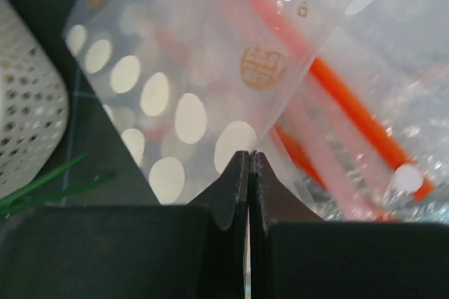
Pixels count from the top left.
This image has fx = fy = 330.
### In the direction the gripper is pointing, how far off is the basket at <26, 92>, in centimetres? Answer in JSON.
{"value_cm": 9.1}

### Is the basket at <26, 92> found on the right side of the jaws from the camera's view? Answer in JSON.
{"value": false}

